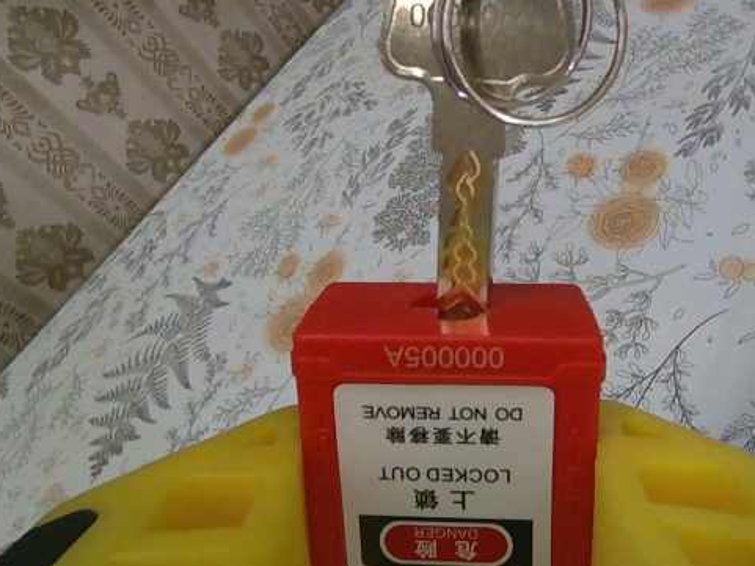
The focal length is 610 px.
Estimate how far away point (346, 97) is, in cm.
57.5
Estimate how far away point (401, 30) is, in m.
0.07
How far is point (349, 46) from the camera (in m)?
0.64
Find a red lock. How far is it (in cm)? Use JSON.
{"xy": [449, 433], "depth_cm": 7.5}
